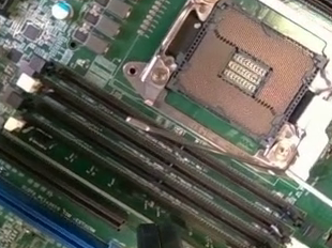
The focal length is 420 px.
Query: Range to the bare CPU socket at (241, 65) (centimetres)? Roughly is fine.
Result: Depth: 21 cm.
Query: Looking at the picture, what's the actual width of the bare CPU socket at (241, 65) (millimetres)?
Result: Just about 58 mm.
